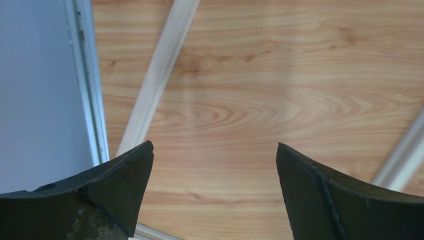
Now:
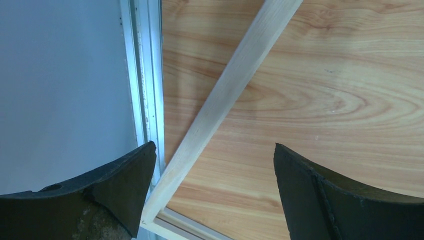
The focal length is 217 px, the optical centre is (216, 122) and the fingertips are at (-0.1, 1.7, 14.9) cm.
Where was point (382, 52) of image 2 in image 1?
[229, 82]
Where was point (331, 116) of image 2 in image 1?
[213, 123]
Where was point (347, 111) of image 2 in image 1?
[221, 119]
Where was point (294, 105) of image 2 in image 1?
[189, 119]
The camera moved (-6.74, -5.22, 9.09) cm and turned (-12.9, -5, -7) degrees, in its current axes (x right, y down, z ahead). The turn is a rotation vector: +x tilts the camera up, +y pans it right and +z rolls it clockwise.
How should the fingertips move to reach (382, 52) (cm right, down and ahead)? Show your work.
Same point in image 1: (229, 82)
Lens distortion: small
Without the rotation = (229, 82) rotated by (12.9, 5, 7) degrees = (258, 31)
Disparity in x = 258 - 382 = -124 px
Pixels from centre = 258 - 216 = 42 px
Depth = (focal length * move right - pixels from centre * move ahead) / disparity = (217 * (-6.74) - 42 * 9.09) / (-124) = (-1462.58 - 381.78) / (-124) = -1844.36 / (-124) = 14.9 cm
Right of the camera ~ 11.7 cm
Down from the camera ~ -4.8 cm
Offset = (right, down, depth) - fingertips = (11.7, -4.8, 14.9) - (-0.1, 1.7, 14.9) = (11.8, -6.5, 0.0) cm
Between the fingers? no
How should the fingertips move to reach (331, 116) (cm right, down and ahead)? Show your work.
Same point in image 1: (213, 123)
Lens distortion: small
Without the rotation = (213, 123) rotated by (12.9, 5, 7) degrees = (235, 74)
Disparity in x = 235 - 331 = -96 px
Pixels from centre = 235 - 216 = 19 px
Depth = (focal length * move right - pixels from centre * move ahead) / disparity = (217 * (-6.74) - 19 * 9.09) / (-96) = (-1462.58 - 172.71) / (-96) = -1635.29 / (-96) = 17.0 cm
Right of the camera = (x - centre x) * depth / focal length = (331 - 216) * 17.0 / 217 = 9.0 cm
Down from the camera = (y - centre y) * depth / focal length = (116 - 122) * 17.0 / 217 = -0.5 cm
Offset = (right, down, depth) - fingertips = (9.0, -0.5, 17.0) - (-0.1, 1.7, 14.9) = (9.1, -2.2, 2.1) cm
Between the fingers? no
